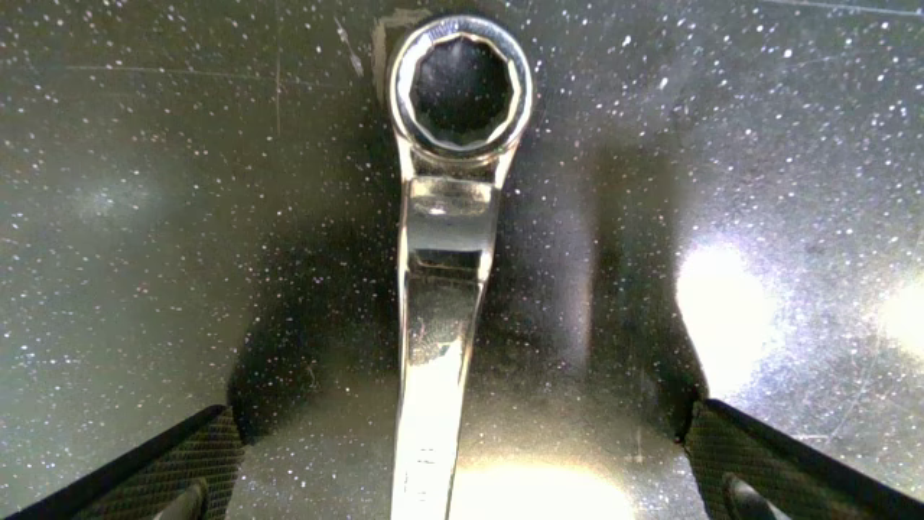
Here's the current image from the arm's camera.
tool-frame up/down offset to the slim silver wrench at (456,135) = Up 5.9 cm.
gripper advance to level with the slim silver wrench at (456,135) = 1.1 cm.
